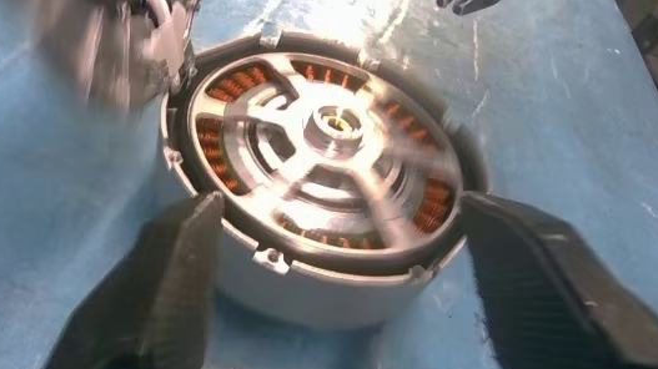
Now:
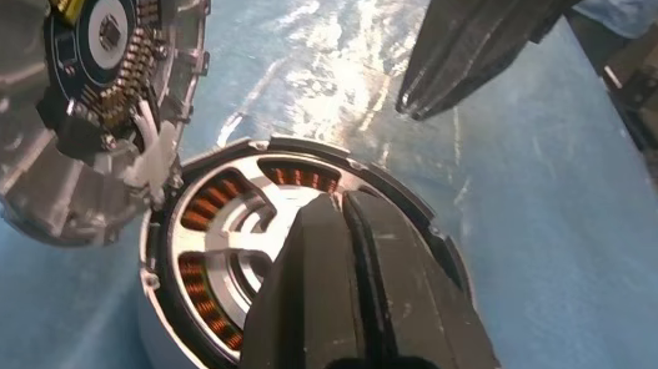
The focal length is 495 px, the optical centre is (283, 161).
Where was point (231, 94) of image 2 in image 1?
[252, 0]
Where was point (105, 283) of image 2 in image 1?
[139, 167]
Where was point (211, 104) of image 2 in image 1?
[234, 8]
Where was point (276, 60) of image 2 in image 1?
out of view
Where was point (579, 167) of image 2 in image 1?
[595, 90]
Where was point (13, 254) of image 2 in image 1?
[47, 137]
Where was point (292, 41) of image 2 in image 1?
out of view
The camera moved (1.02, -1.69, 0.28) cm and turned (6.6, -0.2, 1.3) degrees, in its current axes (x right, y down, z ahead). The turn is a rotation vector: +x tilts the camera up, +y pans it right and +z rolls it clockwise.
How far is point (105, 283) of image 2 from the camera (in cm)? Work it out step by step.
In image 1: (139, 167)
Lens distortion: small
With the camera's turn undone = (139, 167) rotated by (-6.6, 0.2, -1.3) degrees = (140, 228)
Disparity in y = 228 - 283 = -55 px
Pixels from centre = 228 - 161 = 67 px
Depth = (focal length * move down - pixels from centre * move ahead) / disparity = (495 * (-1.69) - 67 * 0.28) / (-55) = (-836.55 - 18.76) / (-55) = -855.31 / (-55) = 15.6 cm
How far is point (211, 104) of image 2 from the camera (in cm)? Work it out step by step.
In image 1: (234, 8)
Lens distortion: small
With the camera's turn undone = (234, 8) rotated by (-6.6, 0.2, -1.3) degrees = (234, 70)
Disparity in y = 70 - 104 = -34 px
Pixels from centre = 70 - 161 = -91 px
Depth = (focal length * move down - pixels from centre * move ahead) / disparity = (495 * (-1.69) - (-91) * 0.28) / (-34) = (-836.55 - (-25.48)) / (-34) = -811.07 / (-34) = 23.9 cm
